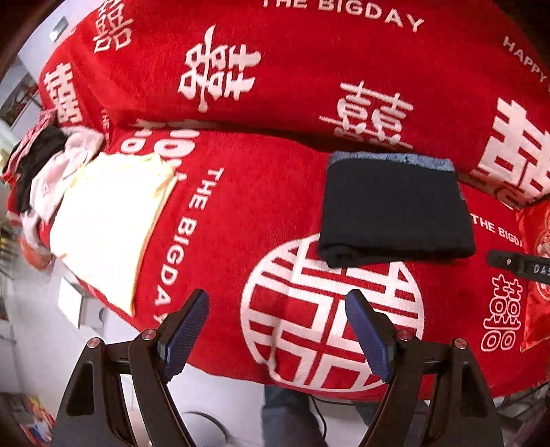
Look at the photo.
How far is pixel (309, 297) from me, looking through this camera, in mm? 320mm
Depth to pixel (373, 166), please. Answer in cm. 32.0cm
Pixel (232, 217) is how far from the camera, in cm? 37.1cm
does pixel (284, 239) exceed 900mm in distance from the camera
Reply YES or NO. NO
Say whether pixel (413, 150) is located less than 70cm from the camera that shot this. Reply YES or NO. YES
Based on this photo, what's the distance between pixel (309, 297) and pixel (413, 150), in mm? 356mm
